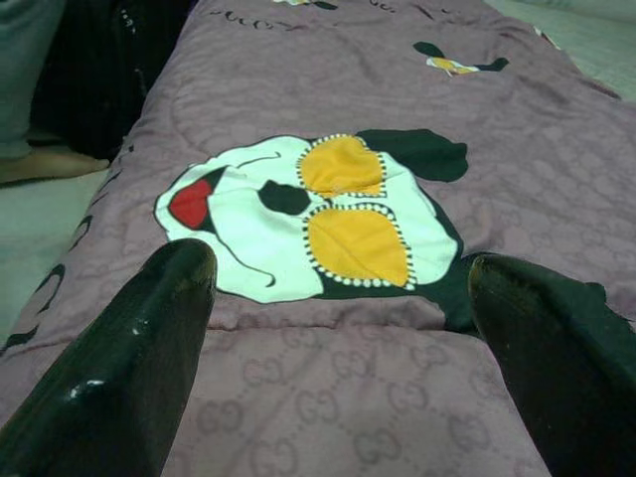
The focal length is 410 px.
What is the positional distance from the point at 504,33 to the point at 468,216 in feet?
2.158

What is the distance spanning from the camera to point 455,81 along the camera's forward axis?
53.1 cm

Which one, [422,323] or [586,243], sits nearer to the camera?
[422,323]

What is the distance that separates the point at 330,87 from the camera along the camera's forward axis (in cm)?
45.0

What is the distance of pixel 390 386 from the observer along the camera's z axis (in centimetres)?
16.7

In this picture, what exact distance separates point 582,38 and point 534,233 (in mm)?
1015

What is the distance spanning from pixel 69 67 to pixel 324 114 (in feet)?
2.236

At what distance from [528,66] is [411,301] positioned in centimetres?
59.9

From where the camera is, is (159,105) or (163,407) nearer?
(163,407)

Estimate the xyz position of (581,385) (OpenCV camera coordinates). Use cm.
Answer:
(4.0, 2.3, 6.4)

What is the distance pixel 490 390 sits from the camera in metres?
0.172

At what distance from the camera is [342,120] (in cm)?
39.2

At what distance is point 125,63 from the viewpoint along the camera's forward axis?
82.9cm

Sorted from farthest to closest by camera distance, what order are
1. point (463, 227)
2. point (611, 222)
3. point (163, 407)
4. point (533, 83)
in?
1. point (533, 83)
2. point (611, 222)
3. point (463, 227)
4. point (163, 407)

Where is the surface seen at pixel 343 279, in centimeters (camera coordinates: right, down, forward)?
(1.2, 2.3, 22.9)

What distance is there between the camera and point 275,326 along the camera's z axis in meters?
0.193

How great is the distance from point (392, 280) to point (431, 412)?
8.5 centimetres

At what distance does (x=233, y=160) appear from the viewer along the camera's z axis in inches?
12.06

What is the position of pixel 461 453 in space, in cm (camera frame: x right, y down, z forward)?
(5.1, 7.9, 14.9)

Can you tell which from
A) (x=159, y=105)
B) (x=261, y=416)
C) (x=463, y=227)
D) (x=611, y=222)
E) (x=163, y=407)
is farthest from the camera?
(x=159, y=105)

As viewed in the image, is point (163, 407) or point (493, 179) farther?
point (493, 179)

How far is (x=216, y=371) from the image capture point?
0.546 feet

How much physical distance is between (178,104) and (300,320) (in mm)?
272
